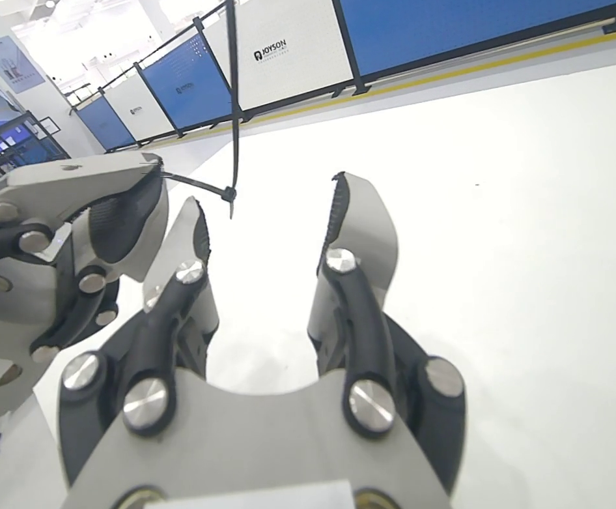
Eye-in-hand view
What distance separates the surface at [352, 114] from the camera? 2.01m.
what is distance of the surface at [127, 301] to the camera 0.36m.
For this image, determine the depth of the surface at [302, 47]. 2.15m.
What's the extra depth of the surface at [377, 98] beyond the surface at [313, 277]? 1.72m.
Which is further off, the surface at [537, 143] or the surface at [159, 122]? The surface at [159, 122].
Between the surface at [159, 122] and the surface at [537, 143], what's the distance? 4.12m.
